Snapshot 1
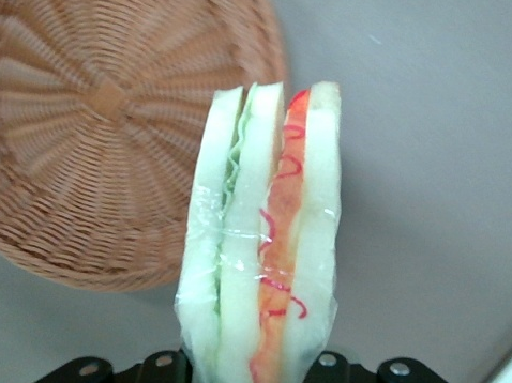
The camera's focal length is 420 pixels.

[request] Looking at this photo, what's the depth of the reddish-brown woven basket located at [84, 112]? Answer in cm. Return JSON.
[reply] {"estimate_cm": 35.2}
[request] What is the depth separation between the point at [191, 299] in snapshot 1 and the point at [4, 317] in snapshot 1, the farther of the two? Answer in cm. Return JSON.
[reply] {"estimate_cm": 30.6}
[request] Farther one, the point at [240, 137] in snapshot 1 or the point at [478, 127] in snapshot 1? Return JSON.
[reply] {"estimate": "point at [478, 127] in snapshot 1"}
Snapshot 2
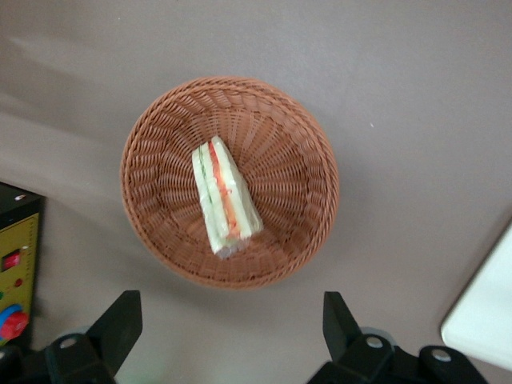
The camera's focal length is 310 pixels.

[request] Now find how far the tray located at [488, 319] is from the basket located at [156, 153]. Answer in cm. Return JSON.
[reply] {"estimate_cm": 57.4}
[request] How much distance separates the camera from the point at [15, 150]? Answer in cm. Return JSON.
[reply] {"estimate_cm": 47.8}
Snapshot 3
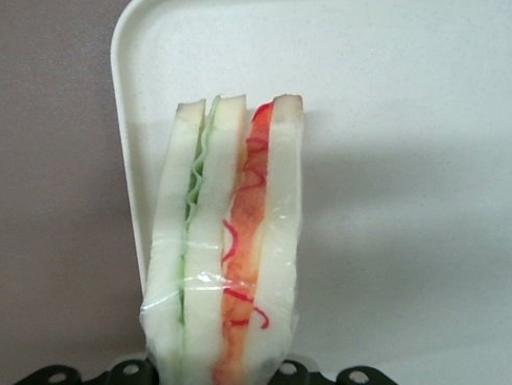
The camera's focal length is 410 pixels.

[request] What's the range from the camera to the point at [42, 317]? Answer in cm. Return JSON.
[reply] {"estimate_cm": 22.4}
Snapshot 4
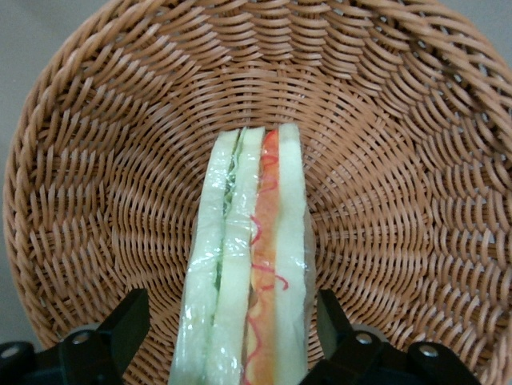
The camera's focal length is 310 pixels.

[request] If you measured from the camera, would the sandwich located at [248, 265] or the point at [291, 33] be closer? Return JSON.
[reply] {"estimate": "sandwich located at [248, 265]"}
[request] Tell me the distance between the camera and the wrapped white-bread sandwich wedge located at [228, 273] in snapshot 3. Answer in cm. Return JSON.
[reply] {"estimate_cm": 11.9}
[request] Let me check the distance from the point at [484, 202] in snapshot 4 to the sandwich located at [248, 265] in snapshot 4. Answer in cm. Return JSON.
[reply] {"estimate_cm": 13.0}
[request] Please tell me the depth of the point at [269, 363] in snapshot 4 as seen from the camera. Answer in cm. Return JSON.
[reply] {"estimate_cm": 11.4}
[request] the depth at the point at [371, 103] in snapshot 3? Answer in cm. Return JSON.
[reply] {"estimate_cm": 20.0}
